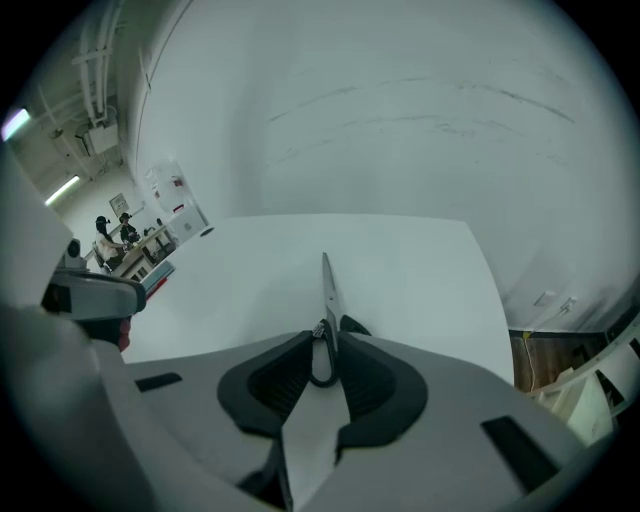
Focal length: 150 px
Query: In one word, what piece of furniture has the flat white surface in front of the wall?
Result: Table
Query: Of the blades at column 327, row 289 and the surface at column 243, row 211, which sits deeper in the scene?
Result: surface at column 243, row 211
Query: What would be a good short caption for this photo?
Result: Gripper holding scissors
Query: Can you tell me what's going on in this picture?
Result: A gripper with black fingertips is holding a pair of scissors over a white table beside a white wall, with people visible in the background.
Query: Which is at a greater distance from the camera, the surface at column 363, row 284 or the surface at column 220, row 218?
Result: surface at column 220, row 218
